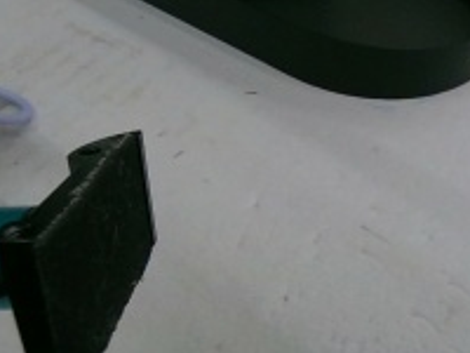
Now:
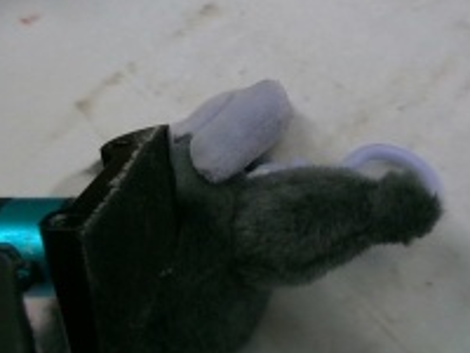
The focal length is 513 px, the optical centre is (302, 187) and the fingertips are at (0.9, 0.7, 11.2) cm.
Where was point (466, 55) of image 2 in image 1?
[69, 43]
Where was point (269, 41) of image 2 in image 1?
out of view
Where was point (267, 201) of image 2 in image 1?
out of view
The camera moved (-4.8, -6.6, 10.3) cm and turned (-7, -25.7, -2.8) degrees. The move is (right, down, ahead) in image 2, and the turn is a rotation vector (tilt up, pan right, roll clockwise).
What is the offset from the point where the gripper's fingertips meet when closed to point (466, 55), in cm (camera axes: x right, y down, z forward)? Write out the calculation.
Same point in image 1: (69, 43)
Lens distortion: small
Without the rotation = (69, 43) rotated by (7, 25.7, 2.8) degrees = (318, -17)
Parallax in x = 318 - 466 = -148 px
Pixels from centre = 318 - 302 = 16 px
Depth = (focal length * move right - pixels from centre * move ahead) / parallax = (513 * (-4.8) - 16 * 10.3) / (-148) = (-2462.4 - 164.8) / (-148) = -2627.2 / (-148) = 17.8 cm
Right of the camera = (x - centre x) * depth / focal length = (466 - 302) * 17.8 / 513 = 5.7 cm
Down from the camera = (y - centre y) * depth / focal length = (55 - 187) * 17.8 / 513 = -4.6 cm
From the fingertips = (right, down, depth) - fingertips = (5.7, -4.6, 17.8) - (0.9, 0.7, 11.2) = (4.8, -5.3, 6.6) cm
Between the fingers? no
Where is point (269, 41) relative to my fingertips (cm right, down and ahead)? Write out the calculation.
Same point in image 1: out of view, so can't triangulate
Estimated depth ≈ 20.4 cm
Right of the camera = (x - centre x) * depth / focal length = (269 - 302) * 20.4 / 513 = -1.3 cm
Down from the camera = (y - centre y) * depth / focal length = (41 - 187) * 20.4 / 513 = -5.8 cm
From the fingertips = (right, down, depth) - fingertips = (-1.3, -5.8, 20.4) - (0.9, 0.7, 11.2) = (-2.2, -6.5, 9.2) cm
Between the fingers? no
